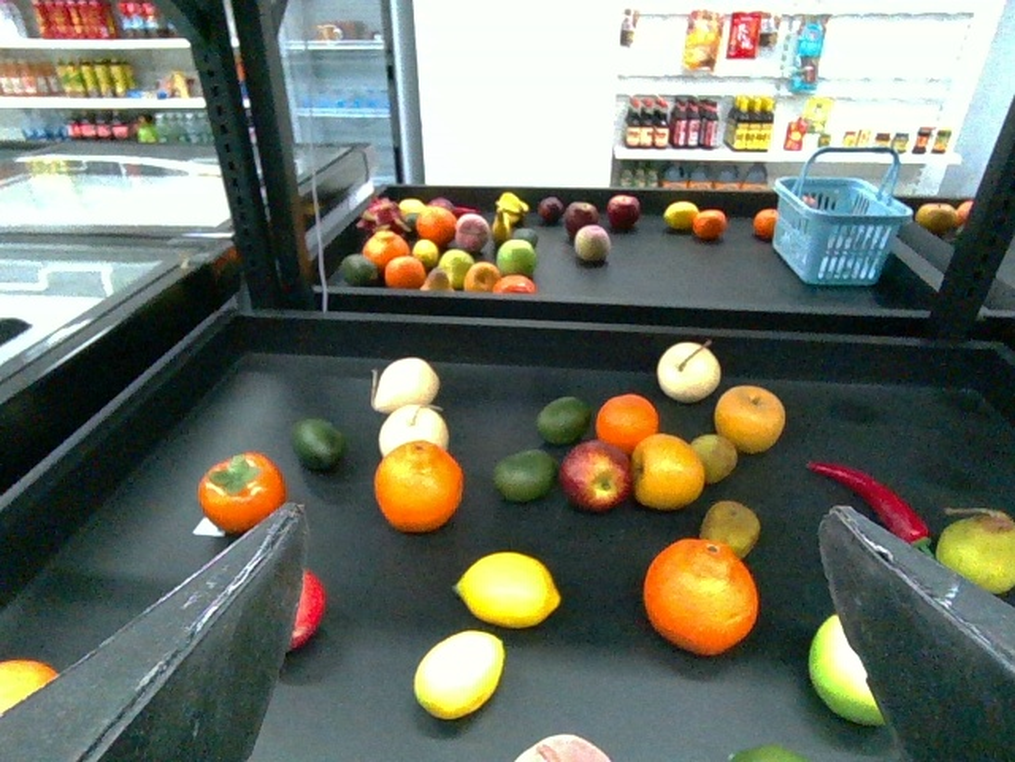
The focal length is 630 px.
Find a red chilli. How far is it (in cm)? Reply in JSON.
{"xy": [871, 500], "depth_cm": 71.0}
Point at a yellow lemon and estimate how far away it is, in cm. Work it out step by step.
Position in the image: (508, 589)
Opposite edges: (483, 555), (534, 626)
Span in the image = √((534 − 483)² + (626 − 555)²) = 87 px
Actual span ≈ 8.0 cm
Distance = focal length × actual span / span in the image = 630 × 8.0 / 87 = 57.9 cm
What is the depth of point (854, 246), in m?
1.237
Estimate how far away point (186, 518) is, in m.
0.719
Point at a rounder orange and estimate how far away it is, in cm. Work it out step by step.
Position in the image: (698, 596)
Opposite edges: (661, 636), (738, 559)
Span in the image = √((738 − 661)² + (636 − 559)²) = 109 px
Actual span ≈ 9.7 cm
Distance = focal length × actual span / span in the image = 630 × 9.7 / 109 = 56.1 cm
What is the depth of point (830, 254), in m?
1.253
